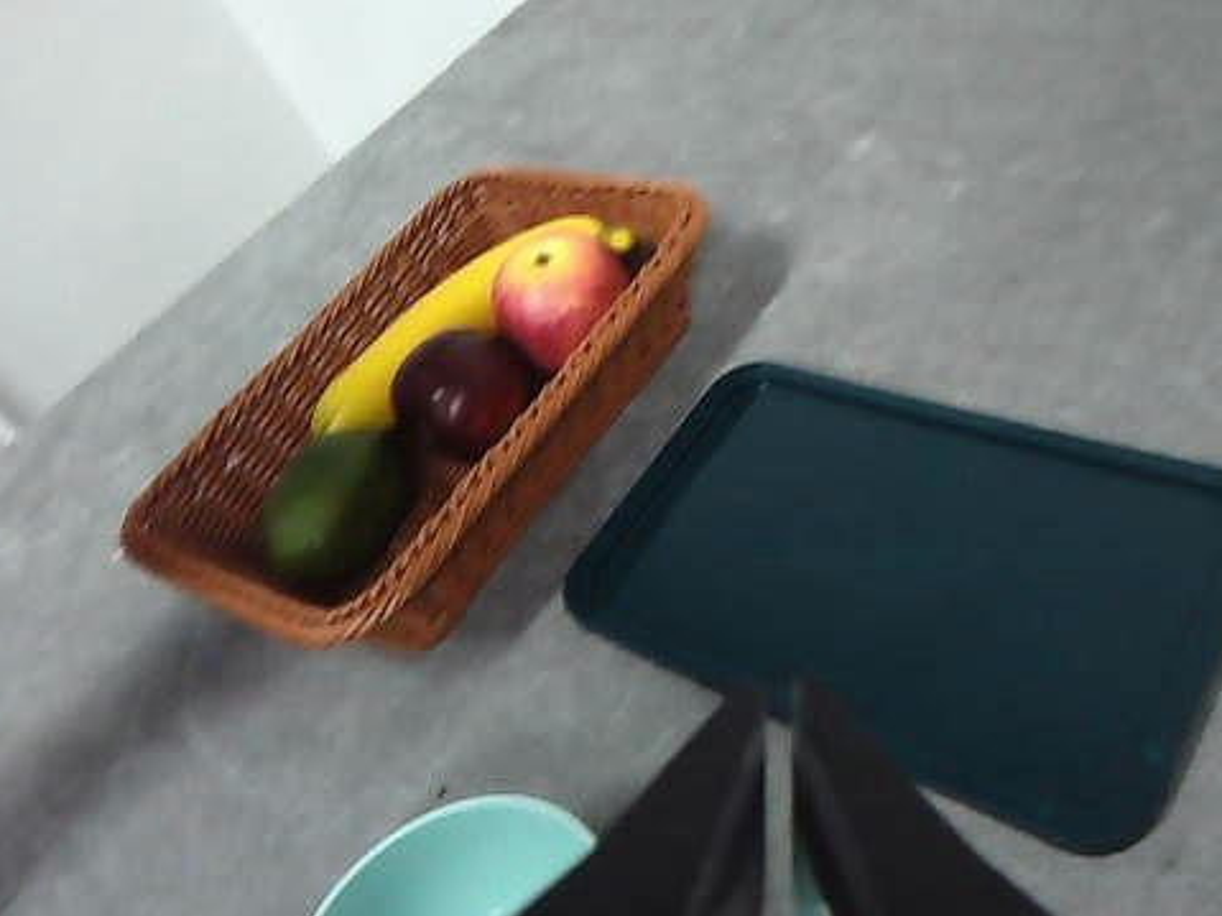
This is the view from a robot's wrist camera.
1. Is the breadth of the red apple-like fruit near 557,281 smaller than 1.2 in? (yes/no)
No.
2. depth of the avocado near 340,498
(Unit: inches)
20.5 in.
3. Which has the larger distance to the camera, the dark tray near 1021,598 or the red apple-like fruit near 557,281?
The red apple-like fruit.
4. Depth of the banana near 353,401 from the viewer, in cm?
57.8 cm.
